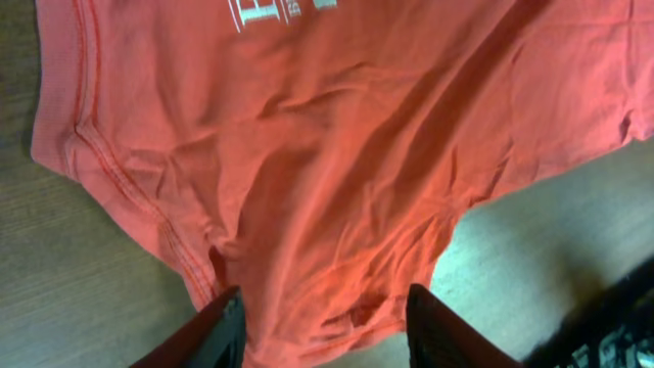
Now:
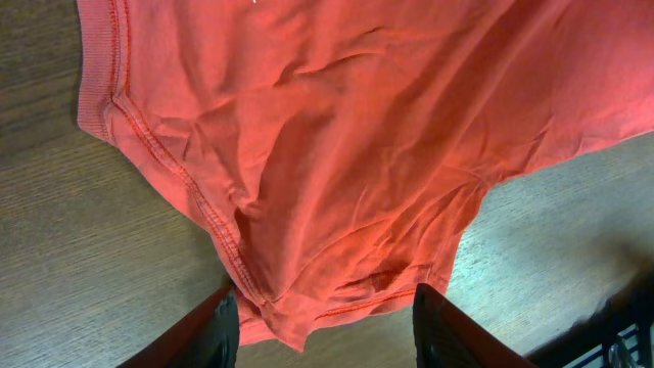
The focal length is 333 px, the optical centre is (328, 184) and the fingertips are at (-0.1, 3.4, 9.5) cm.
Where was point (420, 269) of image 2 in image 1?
[397, 300]
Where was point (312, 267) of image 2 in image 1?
[293, 309]
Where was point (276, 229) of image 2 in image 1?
[256, 270]
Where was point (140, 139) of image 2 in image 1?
[107, 173]
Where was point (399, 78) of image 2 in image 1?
[380, 114]
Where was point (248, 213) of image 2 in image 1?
[225, 252]
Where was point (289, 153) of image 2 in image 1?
[271, 189]
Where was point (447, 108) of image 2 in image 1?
[425, 143]
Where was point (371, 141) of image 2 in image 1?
[354, 176]
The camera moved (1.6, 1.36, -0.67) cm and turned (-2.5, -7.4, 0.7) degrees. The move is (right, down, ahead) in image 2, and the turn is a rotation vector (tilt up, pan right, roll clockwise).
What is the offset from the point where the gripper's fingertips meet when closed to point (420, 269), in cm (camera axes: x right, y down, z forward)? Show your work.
Match in image 1: (397, 300)
Lens distortion: small
Without the rotation = (397, 300) rotated by (2.5, 7.4, -0.7) degrees = (443, 287)
Parallax in x = 443 - 420 = 23 px
Pixels from centre = 443 - 328 = 115 px
Depth = (focal length * move right - pixels from centre * move ahead) / parallax = (333 * 1.6 - 115 * (-0.67)) / 23 = (532.8 - (-77.05)) / 23 = 609.85 / 23 = 26.5 cm
Right of the camera = (x - centre x) * depth / focal length = (420 - 328) * 26.5 / 333 = 7.3 cm
Down from the camera = (y - centre y) * depth / focal length = (269 - 184) * 26.5 / 333 = 6.8 cm
Offset = (right, down, depth) - fingertips = (7.3, 6.8, 26.5) - (-0.1, 3.4, 9.5) = (7.4, 3.4, 17.0) cm
Between the fingers? no
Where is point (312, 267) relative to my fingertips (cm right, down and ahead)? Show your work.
Match in image 1: (293, 309)
Lens distortion: small
Without the rotation = (293, 309) rotated by (2.5, 7.4, -0.7) degrees = (338, 292)
Parallax in x = 338 - 312 = 26 px
Pixels from centre = 338 - 328 = 10 px
Depth = (focal length * move right - pixels from centre * move ahead) / parallax = (333 * 1.6 - 10 * (-0.67)) / 26 = (532.8 - (-6.7)) / 26 = 539.5 / 26 = 20.8 cm
Right of the camera = (x - centre x) * depth / focal length = (312 - 328) * 20.8 / 333 = -1.0 cm
Down from the camera = (y - centre y) * depth / focal length = (267 - 184) * 20.8 / 333 = 5.2 cm
Offset = (right, down, depth) - fingertips = (-1.0, 5.2, 20.8) - (-0.1, 3.4, 9.5) = (-0.9, 1.8, 11.3) cm
Between the fingers? no
